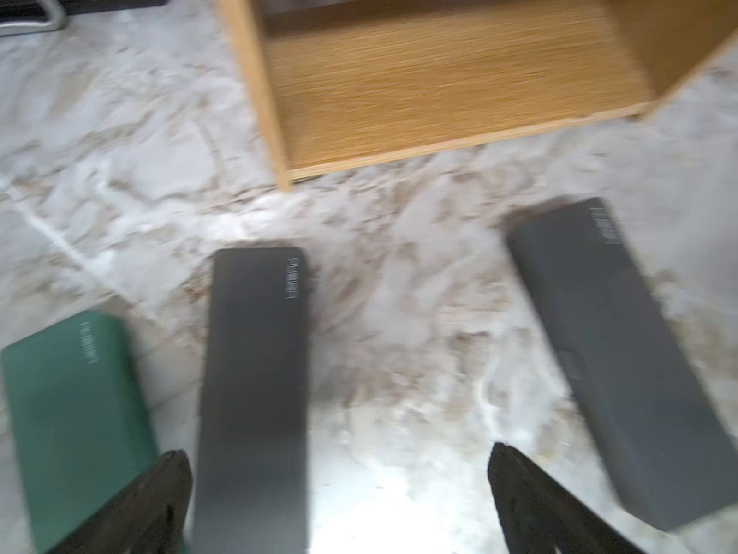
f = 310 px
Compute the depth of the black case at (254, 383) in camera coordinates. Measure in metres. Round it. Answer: 0.19 m
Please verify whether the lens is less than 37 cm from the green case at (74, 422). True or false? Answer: true
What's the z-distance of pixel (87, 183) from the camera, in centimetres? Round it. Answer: 24 cm
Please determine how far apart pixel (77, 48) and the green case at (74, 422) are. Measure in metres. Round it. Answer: 0.31 m
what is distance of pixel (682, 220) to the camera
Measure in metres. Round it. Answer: 0.28 m
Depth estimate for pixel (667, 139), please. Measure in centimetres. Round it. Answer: 30 cm
